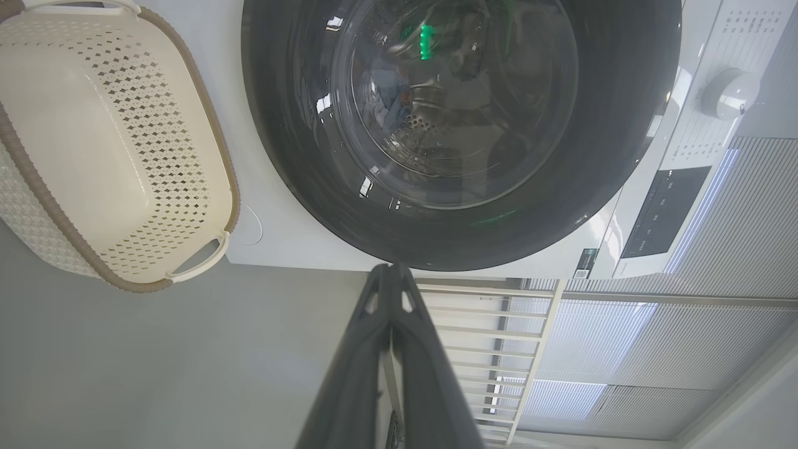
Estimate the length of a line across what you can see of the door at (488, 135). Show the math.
True size ~ 44.2 cm
Edges: (259, 135), (646, 135)
Size in the image = 646 - 259 = 387 px
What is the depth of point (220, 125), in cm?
41.9
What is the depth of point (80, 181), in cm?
35.8
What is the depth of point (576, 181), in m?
0.37
